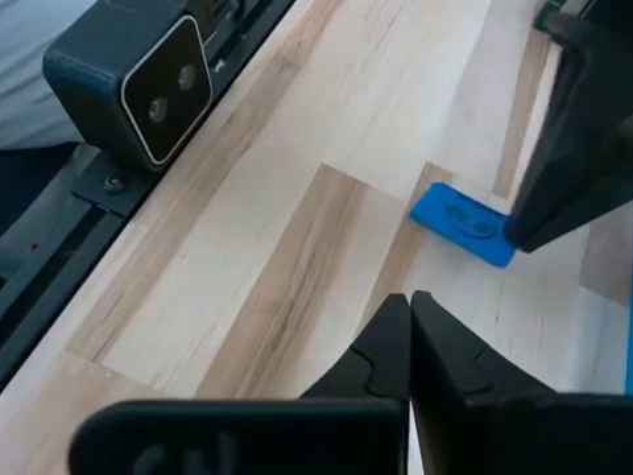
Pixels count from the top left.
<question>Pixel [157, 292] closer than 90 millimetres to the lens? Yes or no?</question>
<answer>No.</answer>
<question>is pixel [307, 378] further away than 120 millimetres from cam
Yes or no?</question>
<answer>Yes.</answer>
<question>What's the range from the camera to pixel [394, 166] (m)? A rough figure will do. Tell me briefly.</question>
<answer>Pixel [394, 166] has a depth from the camera of 0.20 metres.</answer>
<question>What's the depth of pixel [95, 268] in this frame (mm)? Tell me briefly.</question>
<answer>Pixel [95, 268] sits 166 millimetres from the camera.</answer>
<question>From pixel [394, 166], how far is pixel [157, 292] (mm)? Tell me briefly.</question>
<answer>The distance separating pixel [394, 166] and pixel [157, 292] is roughly 115 millimetres.</answer>
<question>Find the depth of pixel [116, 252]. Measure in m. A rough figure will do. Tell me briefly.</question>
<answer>The estimated depth of pixel [116, 252] from the camera is 0.17 metres.</answer>
